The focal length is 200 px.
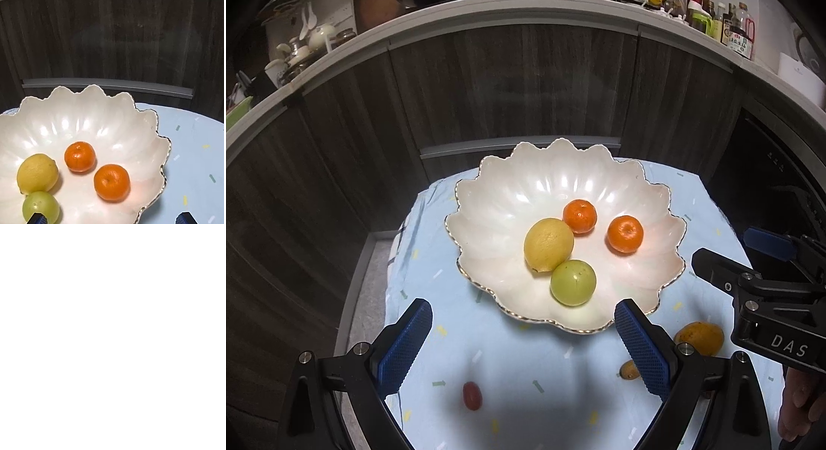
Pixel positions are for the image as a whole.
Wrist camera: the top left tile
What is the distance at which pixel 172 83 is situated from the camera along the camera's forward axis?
57.9 cm

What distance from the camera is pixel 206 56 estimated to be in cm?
50.0

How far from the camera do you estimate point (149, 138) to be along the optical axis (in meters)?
0.281

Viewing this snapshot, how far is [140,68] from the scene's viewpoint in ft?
1.883

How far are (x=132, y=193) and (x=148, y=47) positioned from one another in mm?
410

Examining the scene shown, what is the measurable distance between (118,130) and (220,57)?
38.0cm

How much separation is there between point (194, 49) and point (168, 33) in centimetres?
8.0

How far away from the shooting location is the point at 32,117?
341 mm

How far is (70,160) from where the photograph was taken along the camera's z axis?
272mm

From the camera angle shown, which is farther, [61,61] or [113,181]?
[61,61]

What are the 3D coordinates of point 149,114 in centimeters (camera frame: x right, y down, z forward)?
(5.6, 0.2, 29.5)

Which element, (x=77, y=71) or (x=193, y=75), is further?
(x=77, y=71)

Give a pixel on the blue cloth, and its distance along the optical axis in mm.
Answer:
(212,164), 292 mm

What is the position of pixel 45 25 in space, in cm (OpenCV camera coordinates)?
(-19.0, -26.6, 53.8)

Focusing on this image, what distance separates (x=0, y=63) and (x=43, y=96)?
0.212 m

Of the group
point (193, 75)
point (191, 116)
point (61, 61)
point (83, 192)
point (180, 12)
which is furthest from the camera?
point (61, 61)

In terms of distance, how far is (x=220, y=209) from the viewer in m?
0.228

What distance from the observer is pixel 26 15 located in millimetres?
521
